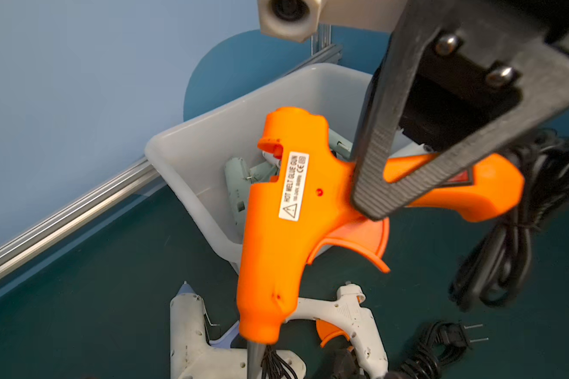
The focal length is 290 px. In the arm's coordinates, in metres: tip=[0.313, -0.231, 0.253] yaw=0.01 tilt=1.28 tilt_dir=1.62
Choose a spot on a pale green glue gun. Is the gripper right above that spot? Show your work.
Pale green glue gun: pixel (238, 186)
Where the gripper would land: below the image
Error right in the image ≈ -0.034 m
Error up in the image ≈ 0.308 m
Image right, in the arm's axes = (cos(yaw), sin(yaw)) = (cos(0.01), sin(0.01)) = (1.000, 0.010)
Image up, in the arm's axes = (-sin(yaw), cos(yaw)) = (-0.010, 1.000)
Move = error right × image right + error up × image up = -0.034 × (1.000, 0.010) + 0.308 × (-0.010, 1.000) = (-0.037, 0.308) m
Goal = tip + move = (0.313, -0.231) + (-0.037, 0.308) = (0.276, 0.077) m
Length of the move = √((-0.037)² + 0.308²) = 0.310 m
Lined up (within 0.02 m)? 0.310 ≥ 0.02, so no
